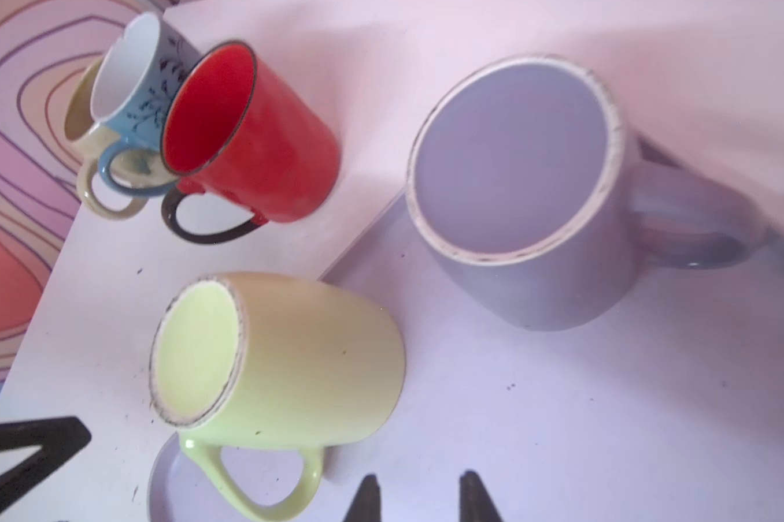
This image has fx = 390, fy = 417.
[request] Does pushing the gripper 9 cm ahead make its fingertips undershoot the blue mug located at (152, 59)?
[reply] yes
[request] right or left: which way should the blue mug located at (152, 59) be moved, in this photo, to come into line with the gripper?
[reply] right
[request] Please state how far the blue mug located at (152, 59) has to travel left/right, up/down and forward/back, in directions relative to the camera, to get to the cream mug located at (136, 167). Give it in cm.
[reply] left by 7.5 cm; down by 4.3 cm; forward by 9.1 cm
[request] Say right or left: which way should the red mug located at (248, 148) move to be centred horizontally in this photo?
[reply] right
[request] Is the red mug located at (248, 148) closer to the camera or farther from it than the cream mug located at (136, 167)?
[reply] closer
